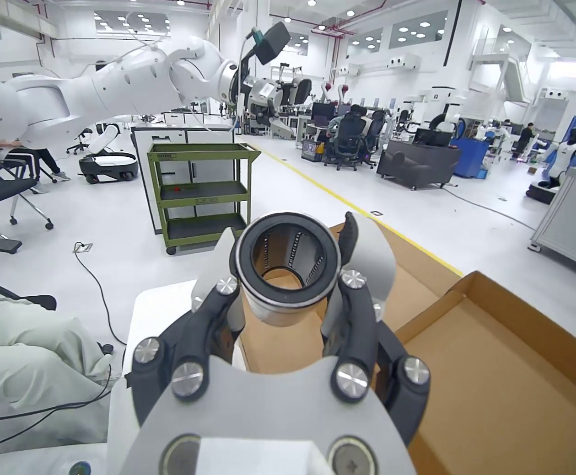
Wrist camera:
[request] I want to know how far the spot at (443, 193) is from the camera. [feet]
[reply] 10.3 feet
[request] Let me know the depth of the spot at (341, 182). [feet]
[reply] 10.5 feet
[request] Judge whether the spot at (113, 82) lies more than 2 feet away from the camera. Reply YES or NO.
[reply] NO
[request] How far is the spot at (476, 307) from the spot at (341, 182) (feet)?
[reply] 9.9 feet
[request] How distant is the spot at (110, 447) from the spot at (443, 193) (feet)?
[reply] 12.9 feet
